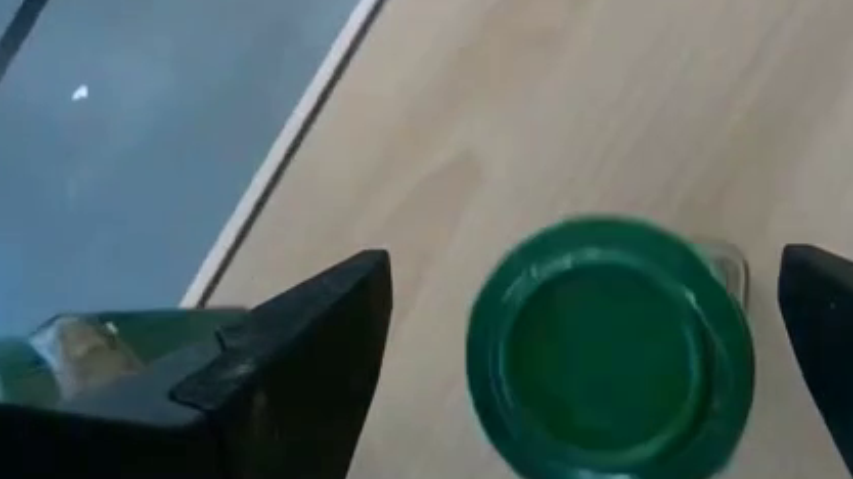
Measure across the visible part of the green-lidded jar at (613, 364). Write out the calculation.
True size: about 4.4 cm
Edges: (464, 350), (753, 378)
Size in pixels = sqrt((753 - 464)^2 + (378 - 350)^2) = 290 px
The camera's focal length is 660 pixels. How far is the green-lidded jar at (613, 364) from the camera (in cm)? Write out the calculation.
Depth = focal length * true size / size in pixels = 660 * 4.4 / 290 = 10.0 cm
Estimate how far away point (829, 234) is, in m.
0.19
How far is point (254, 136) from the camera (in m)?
1.29
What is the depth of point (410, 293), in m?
0.22
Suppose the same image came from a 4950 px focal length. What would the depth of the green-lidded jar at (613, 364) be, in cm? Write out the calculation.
Depth = focal length * true size / size in pixels = 4950 * 4.4 / 290 = 75.1 cm
